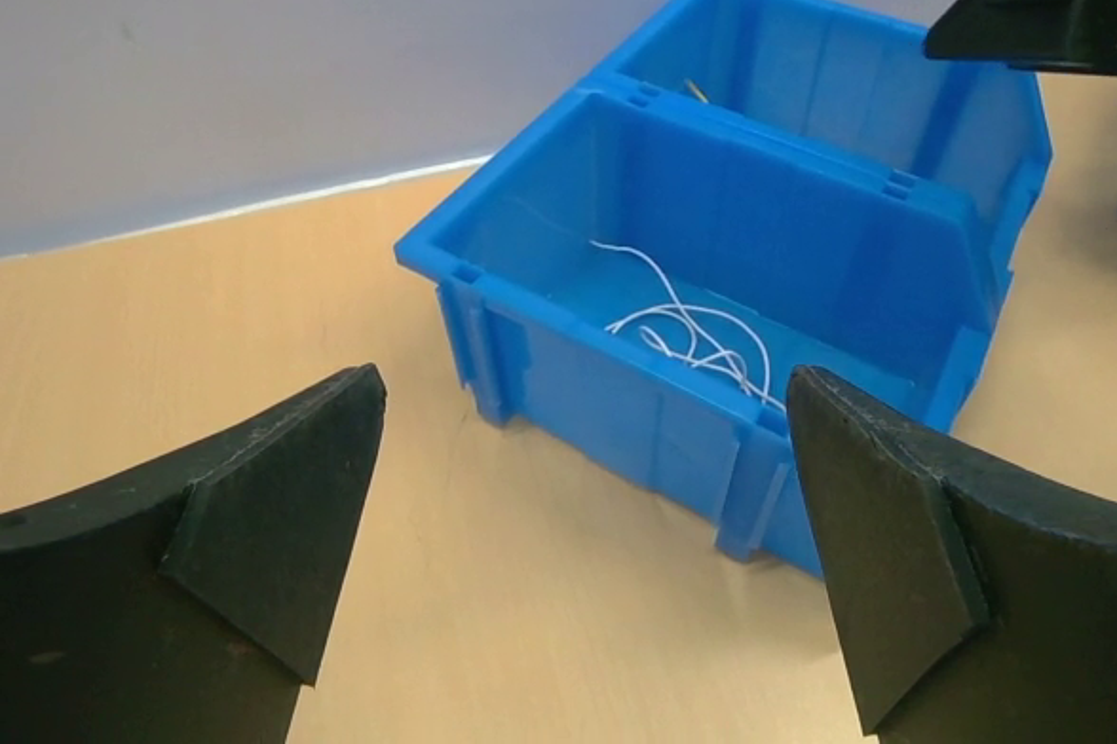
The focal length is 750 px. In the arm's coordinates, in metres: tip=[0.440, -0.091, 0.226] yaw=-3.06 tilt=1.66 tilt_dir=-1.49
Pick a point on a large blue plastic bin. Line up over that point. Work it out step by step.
Large blue plastic bin: pixel (863, 264)
Spot straight below the gripper: (601, 699)
Error right in the picture ≈ 0.130 m
Error up in the picture ≈ 0.173 m
Picture right, in the arm's axes = (cos(yaw), sin(yaw)) = (cos(-3.06), sin(-3.06)) = (-0.997, -0.082)
Picture up, in the arm's axes = (-sin(yaw), cos(yaw)) = (0.082, -0.997)
Move = error right × picture right + error up × picture up = 0.130 × (-0.997, -0.082) + 0.173 × (0.082, -0.997) = (-0.115, -0.183) m
Target = tip + move = (0.440, -0.091) + (-0.115, -0.183) = (0.325, -0.274) m
Length of the move = √((-0.115)² + (-0.183)²) = 0.216 m
Lined up already (within 0.02 m)? 0.216 ≥ 0.02, so no
